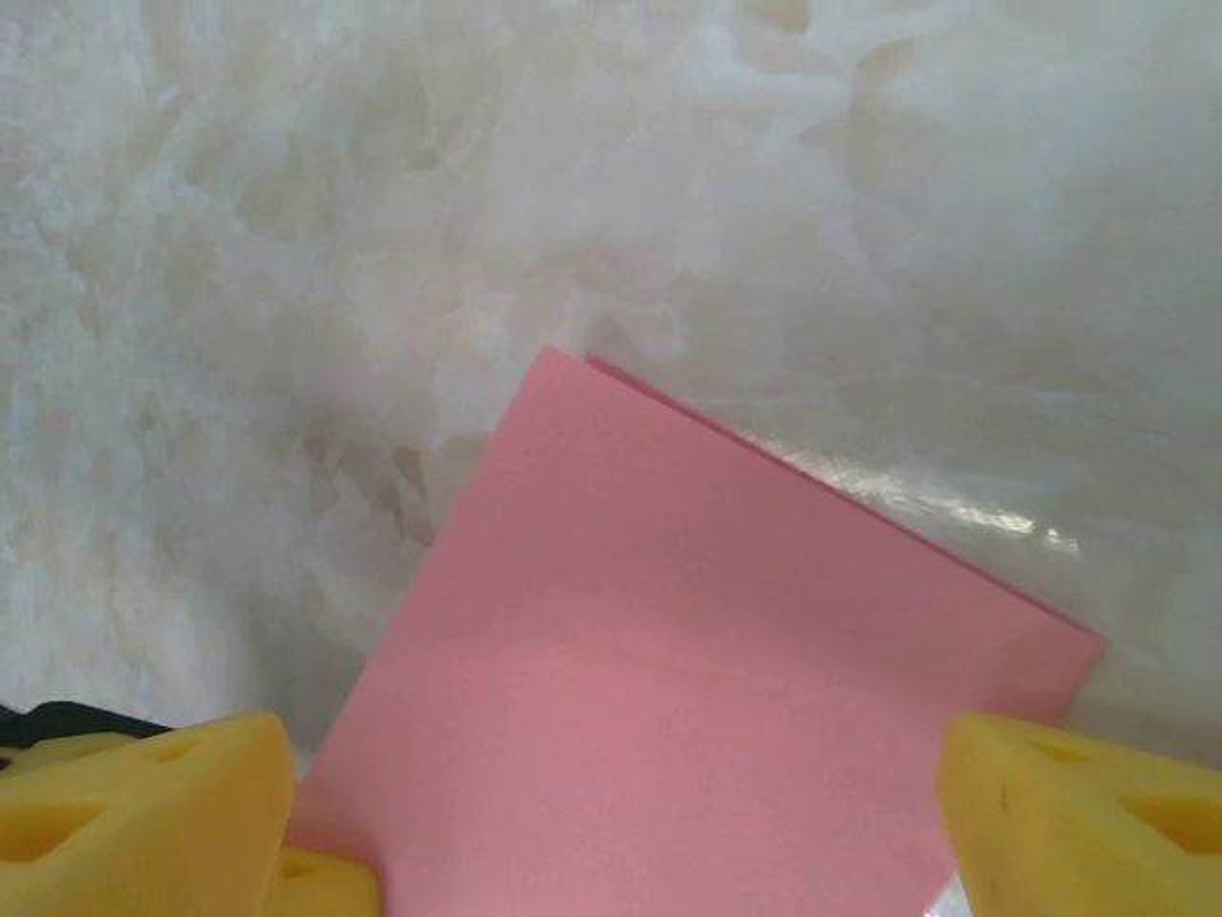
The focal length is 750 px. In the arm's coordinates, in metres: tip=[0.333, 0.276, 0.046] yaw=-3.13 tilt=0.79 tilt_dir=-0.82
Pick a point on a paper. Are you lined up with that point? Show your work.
Paper: pixel (663, 682)
Where the gripper would land, going straight down: (727, 705)
Error right in the image ≈ -0.011 m
Error up in the image ≈ 0.002 m
Image right, in the arm's axes = (cos(yaw), sin(yaw)) = (cos(-3.13), sin(-3.13)) = (-1.000, -0.012)
Image up, in the arm's axes = (-sin(yaw), cos(yaw)) = (0.012, -1.000)
Move = error right × image right + error up × image up = -0.011 × (-1.000, -0.012) + 0.002 × (0.012, -1.000) = (0.011, -0.002) m
New position = tip + move = (0.333, 0.276) + (0.011, -0.002) = (0.344, 0.274) m
Length of the move = √(0.011² + (-0.002)²) = 0.011 m
Lined up (within 0.02 m)? 0.011 < 0.02, so yes
